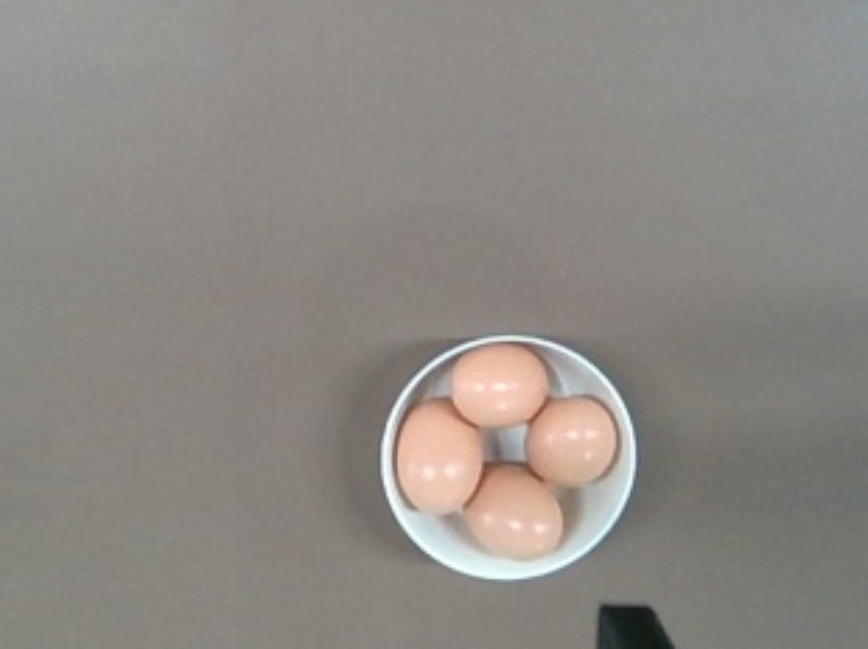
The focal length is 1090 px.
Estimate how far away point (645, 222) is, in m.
0.536
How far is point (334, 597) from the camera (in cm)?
56.5
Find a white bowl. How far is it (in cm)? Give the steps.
Pixel: (592, 507)
Edges: (382, 458), (634, 458)
Size in pixels = 634 − 382 = 252 px
Physical size ≈ 12.1 cm
Depth = focal length × physical size / size in pixels = 1090 × 12.1 / 252 = 52.3 cm
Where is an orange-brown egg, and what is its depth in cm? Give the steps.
Pixel: (438, 446)
Edges: (439, 401), (439, 513)
Size in pixels = 513 − 401 = 112 px
Physical size ≈ 5.2 cm
Depth = focal length × physical size / size in pixels = 1090 × 5.2 / 112 = 50.6 cm
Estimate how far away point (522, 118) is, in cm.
53.0
